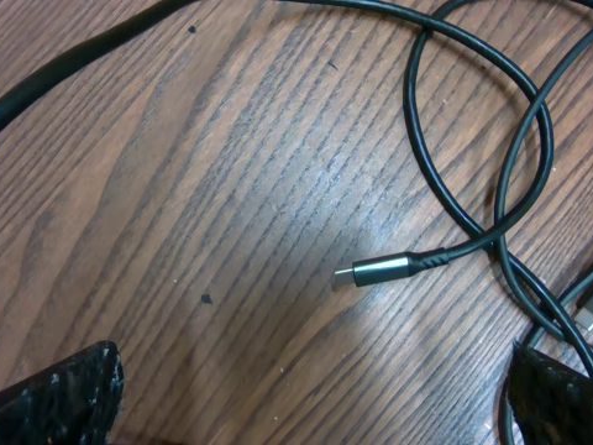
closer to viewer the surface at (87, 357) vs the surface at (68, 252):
The surface at (87, 357)
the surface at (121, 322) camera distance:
17.4 cm
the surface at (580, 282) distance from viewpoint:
16.0 cm
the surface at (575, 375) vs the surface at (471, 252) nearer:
The surface at (575, 375)
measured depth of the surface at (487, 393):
16.1 cm
